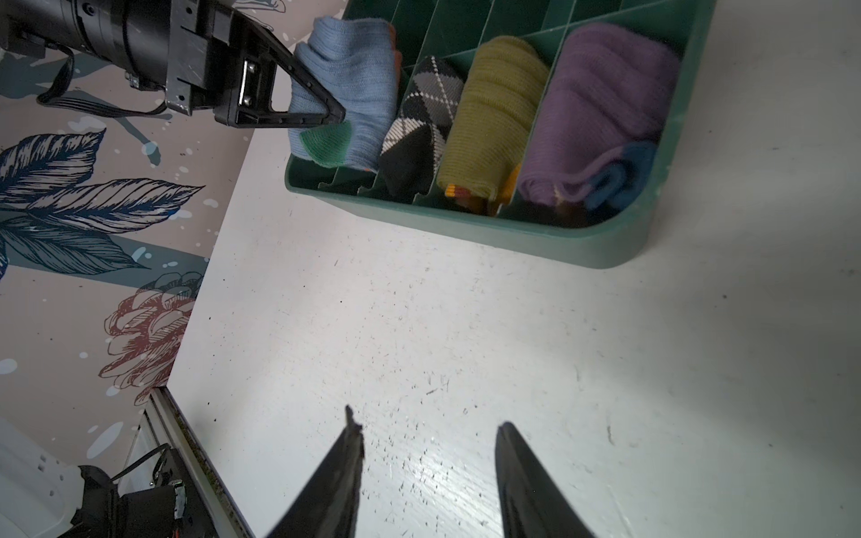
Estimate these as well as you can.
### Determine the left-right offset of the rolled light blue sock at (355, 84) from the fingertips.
For the rolled light blue sock at (355, 84): 5.3 centimeters left.

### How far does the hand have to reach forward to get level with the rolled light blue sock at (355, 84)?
I'd say 20.5 centimeters.

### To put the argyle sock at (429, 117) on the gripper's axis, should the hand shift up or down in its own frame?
In gripper coordinates, pointing straight at the argyle sock at (429, 117) requires the gripper to move up.

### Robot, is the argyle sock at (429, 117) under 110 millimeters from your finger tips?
no

